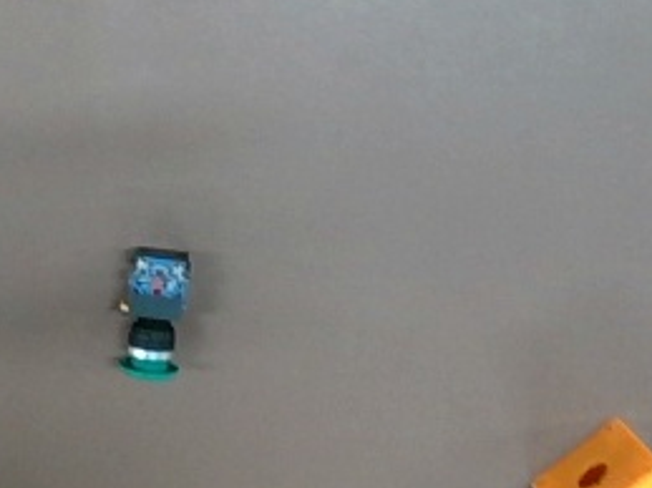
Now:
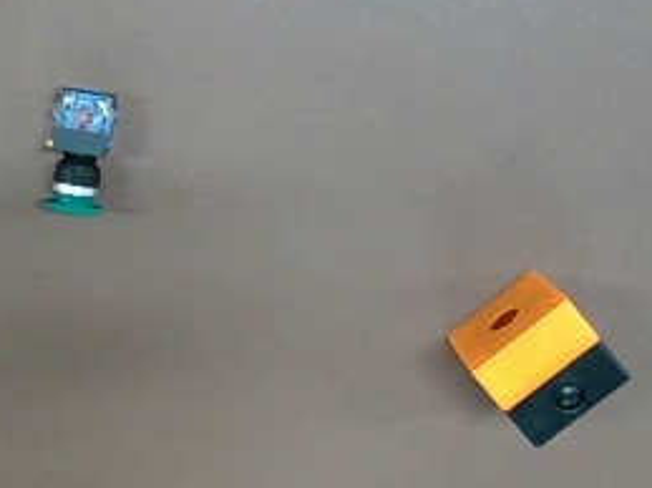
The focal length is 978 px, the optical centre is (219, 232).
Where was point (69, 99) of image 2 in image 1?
[142, 264]
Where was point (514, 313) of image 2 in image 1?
[603, 469]
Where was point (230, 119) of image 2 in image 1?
[304, 274]
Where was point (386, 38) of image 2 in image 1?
[463, 190]
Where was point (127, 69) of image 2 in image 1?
[198, 226]
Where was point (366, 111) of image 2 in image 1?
[443, 263]
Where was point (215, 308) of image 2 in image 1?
[292, 460]
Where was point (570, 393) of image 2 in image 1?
out of view
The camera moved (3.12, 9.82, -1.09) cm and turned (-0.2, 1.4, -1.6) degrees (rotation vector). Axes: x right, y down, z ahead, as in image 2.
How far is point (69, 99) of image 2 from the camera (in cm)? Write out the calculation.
In image 1: (142, 264)
Lens distortion: small
Without the rotation = (142, 264) rotated by (0.2, -1.4, 1.6) degrees = (117, 258)
Parallax in y = 258 - 99 = 159 px
Pixels from centre = 258 - 232 = 26 px
Depth = (focal length * move down - pixels from centre * move ahead) / parallax = (978 * 9.82 - 26 * (-1.09)) / 159 = (9603.96 - (-28.34)) / 159 = 9632.3 / 159 = 60.6 cm
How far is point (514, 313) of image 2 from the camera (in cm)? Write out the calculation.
In image 1: (603, 469)
Lens distortion: small
Without the rotation = (603, 469) rotated by (0.2, -1.4, 1.6) degrees = (569, 473)
Parallax in y = 473 - 313 = 160 px
Pixels from centre = 473 - 232 = 241 px
Depth = (focal length * move down - pixels from centre * move ahead) / parallax = (978 * 9.82 - 241 * (-1.09)) / 160 = (9603.96 - (-262.69)) / 160 = 9866.65 / 160 = 61.7 cm
